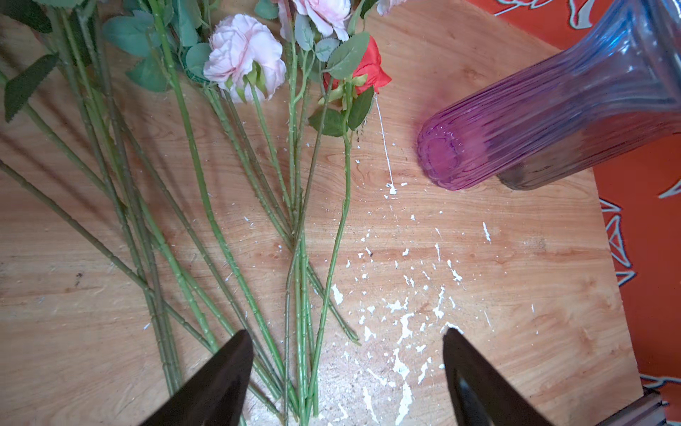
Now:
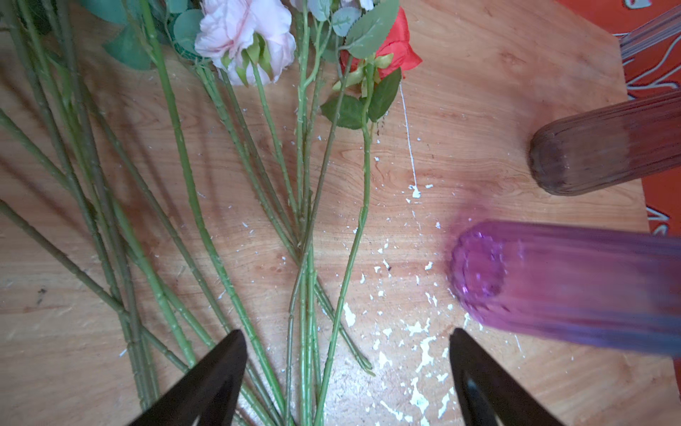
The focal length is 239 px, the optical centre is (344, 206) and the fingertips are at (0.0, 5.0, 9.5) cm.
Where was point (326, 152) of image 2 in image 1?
[313, 156]
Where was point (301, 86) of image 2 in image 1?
[291, 102]
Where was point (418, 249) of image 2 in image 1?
[396, 237]
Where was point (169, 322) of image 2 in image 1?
[186, 298]
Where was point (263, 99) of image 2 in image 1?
[260, 113]
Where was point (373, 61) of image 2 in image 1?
[351, 80]
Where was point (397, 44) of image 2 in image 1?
[370, 66]
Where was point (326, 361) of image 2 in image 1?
[318, 332]
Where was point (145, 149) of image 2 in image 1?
[162, 157]
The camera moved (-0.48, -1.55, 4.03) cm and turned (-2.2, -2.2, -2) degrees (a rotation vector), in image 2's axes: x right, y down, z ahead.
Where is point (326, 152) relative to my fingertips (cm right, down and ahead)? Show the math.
In image 1: (313, 156)
Lens distortion: small
With the camera's turn undone = (313, 156) rotated by (2.2, 2.2, 2) degrees = (324, 146)
Disparity in y = 146 - 152 = -6 px, too small to triangulate
Depth by eye ≈ 22.3 cm
Right of the camera ≈ -1.7 cm
Down from the camera ≈ -4.7 cm
From the fingertips = (right, down, depth) - fingertips = (-1.7, -4.7, 22.3) - (0.0, 5.0, 9.5) = (-1.7, -9.7, 12.8) cm
Would closing now pinch that exact spot? no
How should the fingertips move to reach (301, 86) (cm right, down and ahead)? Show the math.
In image 1: (291, 102)
Lens distortion: small
With the camera's turn undone = (291, 102) rotated by (2.2, 2.2, 2) degrees = (304, 90)
Disparity in y = 90 - 86 = 4 px, too small to triangulate
Depth by eye ≈ 20.0 cm
Right of the camera ≈ -3.6 cm
Down from the camera ≈ -9.4 cm
From the fingertips = (right, down, depth) - fingertips = (-3.6, -9.4, 20.0) - (0.0, 5.0, 9.5) = (-3.6, -14.4, 10.5) cm
Would closing now pinch that exact spot? no
